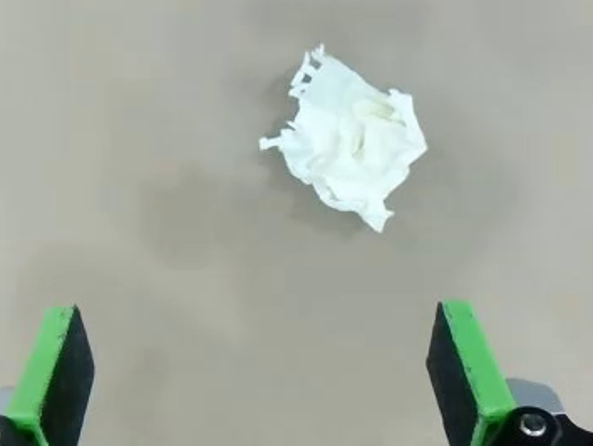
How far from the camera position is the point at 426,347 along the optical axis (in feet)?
1.005

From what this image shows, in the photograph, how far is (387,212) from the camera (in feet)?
0.930

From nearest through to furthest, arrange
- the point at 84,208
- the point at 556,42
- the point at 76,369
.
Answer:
1. the point at 76,369
2. the point at 556,42
3. the point at 84,208

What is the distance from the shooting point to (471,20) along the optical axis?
0.878 feet

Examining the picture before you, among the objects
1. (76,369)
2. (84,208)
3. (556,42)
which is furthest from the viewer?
(84,208)

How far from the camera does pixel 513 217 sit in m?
0.289

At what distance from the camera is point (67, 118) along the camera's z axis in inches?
11.16

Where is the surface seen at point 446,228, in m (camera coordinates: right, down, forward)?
(0.073, 0.003, 0.291)

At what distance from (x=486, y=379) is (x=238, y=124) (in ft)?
0.653

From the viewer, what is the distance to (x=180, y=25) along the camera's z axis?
27.2 centimetres

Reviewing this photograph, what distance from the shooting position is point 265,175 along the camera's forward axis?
0.943 ft

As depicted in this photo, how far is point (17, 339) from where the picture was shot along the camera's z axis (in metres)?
0.313

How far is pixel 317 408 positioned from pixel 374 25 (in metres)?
0.196

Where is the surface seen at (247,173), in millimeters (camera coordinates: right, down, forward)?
(-23, -23, 288)

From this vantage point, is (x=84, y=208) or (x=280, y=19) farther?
(x=84, y=208)

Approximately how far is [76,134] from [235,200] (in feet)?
0.281

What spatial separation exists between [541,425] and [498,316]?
0.216m

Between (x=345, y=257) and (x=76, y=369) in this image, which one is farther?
(x=345, y=257)

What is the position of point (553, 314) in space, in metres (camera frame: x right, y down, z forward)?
(0.135, 0.050, 0.301)

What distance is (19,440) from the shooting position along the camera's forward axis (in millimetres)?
93

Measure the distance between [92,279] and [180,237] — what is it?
53 mm

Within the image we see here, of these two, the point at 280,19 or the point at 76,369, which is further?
the point at 280,19

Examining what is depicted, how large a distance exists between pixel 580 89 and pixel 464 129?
6.4cm
